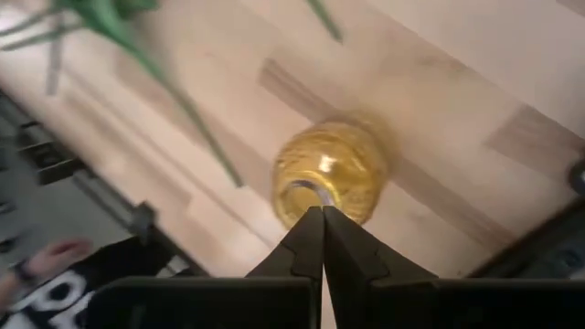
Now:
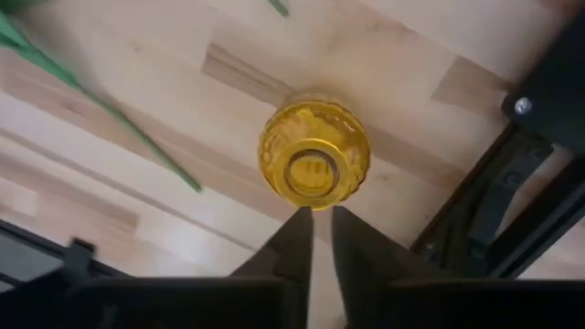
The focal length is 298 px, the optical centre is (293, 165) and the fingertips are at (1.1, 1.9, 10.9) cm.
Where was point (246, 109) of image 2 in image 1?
[289, 122]
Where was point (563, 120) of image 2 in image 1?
out of view
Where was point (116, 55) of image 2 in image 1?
[194, 59]
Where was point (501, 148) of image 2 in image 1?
[564, 220]
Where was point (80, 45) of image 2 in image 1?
[170, 47]
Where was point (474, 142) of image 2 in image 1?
[531, 204]
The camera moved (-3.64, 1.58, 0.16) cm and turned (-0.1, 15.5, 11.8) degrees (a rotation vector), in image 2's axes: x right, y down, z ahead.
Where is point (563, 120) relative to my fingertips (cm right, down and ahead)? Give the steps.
Match in image 1: out of view, so can't triangulate
Depth ≈ 18.0 cm
Right of the camera ≈ 16.5 cm
Down from the camera ≈ -2.8 cm
From the fingertips = (right, down, depth) − fingertips = (16.5, -2.8, 18.0) − (1.1, 1.9, 10.9) = (15.4, -4.7, 7.1) cm
Would closing now pinch that exact spot? no
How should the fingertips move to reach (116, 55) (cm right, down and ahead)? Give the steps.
Match in image 1: (194, 59)
Lens distortion: small
Corrected for the turn = (194, 59) rotated by (0.1, -15.5, -11.8) degrees = (69, 77)
Disparity in x = 69 − 116 = -47 px
Pixels from centre = 69 − 293 = -224 px
Depth = (focal length × move right − pixels from centre × move ahead) / disparity = (298 × (-3.64) − (-224) × 0.16) / (-47) = (-1084.72 − (-35.84)) / (-47) = -1048.88 / (-47) = 22.3 cm
Right of the camera ≈ -13.4 cm
Down from the camera ≈ -8.4 cm
From the fingertips = (right, down, depth) − fingertips = (-13.4, -8.4, 22.3) − (1.1, 1.9, 10.9) = (-14.5, -10.3, 11.4) cm
Would closing now pinch that exact spot? no
